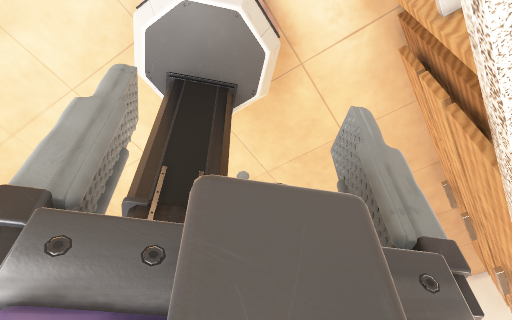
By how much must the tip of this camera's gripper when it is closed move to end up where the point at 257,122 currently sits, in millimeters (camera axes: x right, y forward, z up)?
(13, 1448, 157)

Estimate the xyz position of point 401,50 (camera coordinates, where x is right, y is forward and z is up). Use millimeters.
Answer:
(521, 1201, 392)

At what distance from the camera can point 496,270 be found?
4.001ft

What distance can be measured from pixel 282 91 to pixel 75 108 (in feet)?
4.680

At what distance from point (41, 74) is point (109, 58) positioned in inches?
12.40

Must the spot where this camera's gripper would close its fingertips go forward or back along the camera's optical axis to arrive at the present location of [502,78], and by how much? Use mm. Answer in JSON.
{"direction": "forward", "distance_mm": 315}

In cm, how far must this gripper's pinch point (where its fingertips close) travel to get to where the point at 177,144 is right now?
77.0

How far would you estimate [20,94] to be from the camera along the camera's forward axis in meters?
1.485

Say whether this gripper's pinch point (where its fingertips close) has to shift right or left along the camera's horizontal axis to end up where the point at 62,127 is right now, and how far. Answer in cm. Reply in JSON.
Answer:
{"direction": "left", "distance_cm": 5.4}

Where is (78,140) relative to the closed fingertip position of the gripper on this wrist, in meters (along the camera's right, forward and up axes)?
(-0.047, -0.057, -0.016)

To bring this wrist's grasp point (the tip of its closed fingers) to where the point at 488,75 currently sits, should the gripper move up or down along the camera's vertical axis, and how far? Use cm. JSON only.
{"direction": "up", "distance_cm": 10.4}

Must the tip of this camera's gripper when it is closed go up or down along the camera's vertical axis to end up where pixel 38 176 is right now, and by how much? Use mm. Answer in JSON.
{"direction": "down", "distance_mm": 26}

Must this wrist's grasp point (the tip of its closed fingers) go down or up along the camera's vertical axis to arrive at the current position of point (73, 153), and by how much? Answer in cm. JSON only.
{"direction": "down", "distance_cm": 2.0}

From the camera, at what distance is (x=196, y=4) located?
101.4 centimetres

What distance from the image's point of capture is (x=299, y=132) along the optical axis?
1647mm

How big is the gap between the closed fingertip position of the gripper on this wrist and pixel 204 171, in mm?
700

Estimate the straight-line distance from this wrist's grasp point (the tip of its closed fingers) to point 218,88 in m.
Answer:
1.036

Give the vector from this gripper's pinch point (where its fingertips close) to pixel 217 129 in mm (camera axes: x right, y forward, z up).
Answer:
(-107, 830, 68)

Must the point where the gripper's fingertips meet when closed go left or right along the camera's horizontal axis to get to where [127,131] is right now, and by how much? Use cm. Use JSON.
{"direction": "left", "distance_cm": 4.7}

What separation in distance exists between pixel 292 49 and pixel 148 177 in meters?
0.860
